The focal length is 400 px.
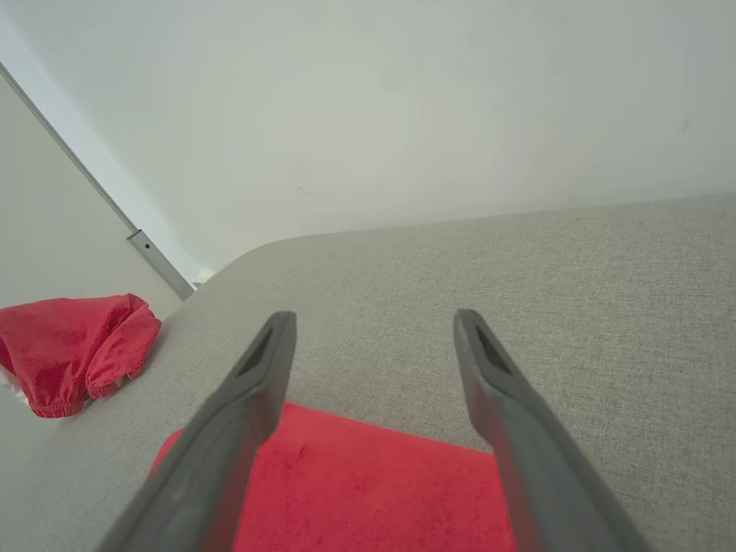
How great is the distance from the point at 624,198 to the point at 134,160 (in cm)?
98.2

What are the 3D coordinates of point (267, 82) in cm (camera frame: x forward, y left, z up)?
(58.5, 14.5, 28.2)

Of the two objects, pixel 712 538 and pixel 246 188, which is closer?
pixel 712 538

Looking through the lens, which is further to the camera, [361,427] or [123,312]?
[123,312]

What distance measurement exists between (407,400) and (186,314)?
363 mm

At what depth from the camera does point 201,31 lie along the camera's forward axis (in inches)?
23.19

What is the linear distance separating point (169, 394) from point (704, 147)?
53.6 centimetres

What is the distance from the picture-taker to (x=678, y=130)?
353 mm

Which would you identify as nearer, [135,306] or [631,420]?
[631,420]

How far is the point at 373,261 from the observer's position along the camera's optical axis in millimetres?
376

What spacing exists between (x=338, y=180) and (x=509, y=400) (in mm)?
589

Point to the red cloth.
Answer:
(373, 500)

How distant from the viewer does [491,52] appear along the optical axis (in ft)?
1.311

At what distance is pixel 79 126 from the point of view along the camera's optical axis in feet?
3.096

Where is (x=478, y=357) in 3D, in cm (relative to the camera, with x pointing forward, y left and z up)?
(8.5, -2.4, -1.8)

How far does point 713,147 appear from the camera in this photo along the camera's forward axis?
346 millimetres

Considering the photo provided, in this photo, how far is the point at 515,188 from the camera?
0.479m

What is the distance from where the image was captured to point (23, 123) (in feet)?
2.838
